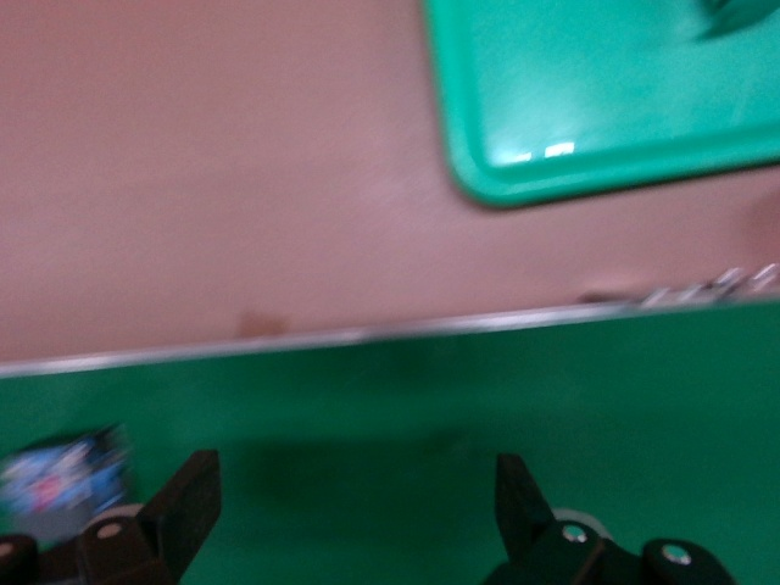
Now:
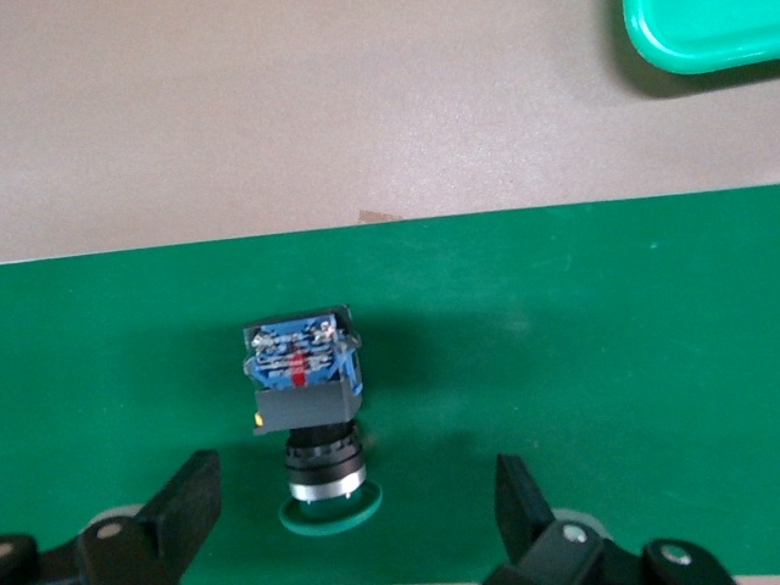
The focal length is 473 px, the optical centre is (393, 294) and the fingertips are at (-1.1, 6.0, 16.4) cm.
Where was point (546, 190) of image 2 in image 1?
[402, 297]
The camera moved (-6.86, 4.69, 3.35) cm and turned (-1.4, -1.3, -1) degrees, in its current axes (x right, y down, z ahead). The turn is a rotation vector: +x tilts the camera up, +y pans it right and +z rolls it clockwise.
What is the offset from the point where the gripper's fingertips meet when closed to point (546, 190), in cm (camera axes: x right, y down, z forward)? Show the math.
Same point in image 1: (402, 297)
Lens distortion: small
Without the rotation = (402, 297) rotated by (1.4, 1.3, 1) degrees = (413, 286)
Disparity in x = 413 - 546 = -133 px
Pixels from centre = 413 - 393 = 20 px
Depth = (focal length * move right - pixels from centre * move ahead) / disparity = (473 * (-6.86) - 20 * 3.35) / (-133) = (-3244.78 - 67) / (-133) = -3311.78 / (-133) = 24.9 cm
Right of the camera = (x - centre x) * depth / focal length = (546 - 393) * 24.9 / 473 = 8.1 cm
Down from the camera = (y - centre y) * depth / focal length = (190 - 294) * 24.9 / 473 = -5.5 cm
Offset = (right, down, depth) - fingertips = (8.1, -5.5, 24.9) - (-1.1, 6.0, 16.4) = (9.2, -11.5, 8.5) cm
If I closed now, would that point be between the fingertips? no
